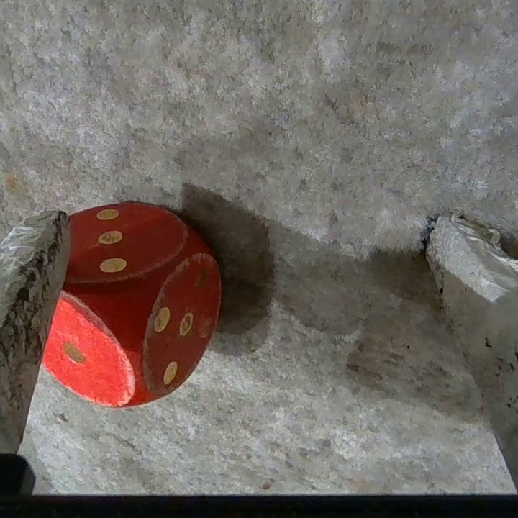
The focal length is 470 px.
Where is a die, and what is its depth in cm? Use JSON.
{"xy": [129, 302], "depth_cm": 12.2}
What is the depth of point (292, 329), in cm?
15.8
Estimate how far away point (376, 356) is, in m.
0.15
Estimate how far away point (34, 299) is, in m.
0.10
